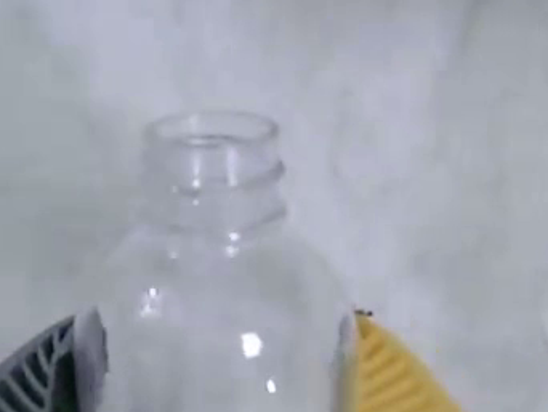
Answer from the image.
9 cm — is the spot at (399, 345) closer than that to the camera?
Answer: no
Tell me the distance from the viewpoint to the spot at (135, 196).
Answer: approximately 15.7 cm
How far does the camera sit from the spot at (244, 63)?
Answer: approximately 15.2 cm
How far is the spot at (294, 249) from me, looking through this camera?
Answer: approximately 15.6 cm
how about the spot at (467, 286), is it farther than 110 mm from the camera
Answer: yes
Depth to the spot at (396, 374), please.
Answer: approximately 12.4 cm
